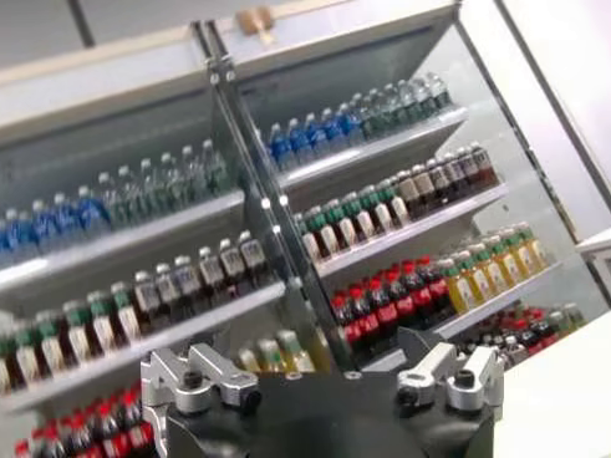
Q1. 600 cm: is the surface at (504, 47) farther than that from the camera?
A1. No

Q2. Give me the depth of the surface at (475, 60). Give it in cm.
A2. 156 cm or so.

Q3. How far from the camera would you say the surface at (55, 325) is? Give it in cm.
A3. About 118 cm from the camera.

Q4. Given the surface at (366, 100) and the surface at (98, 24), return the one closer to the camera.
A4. The surface at (366, 100) is closer.

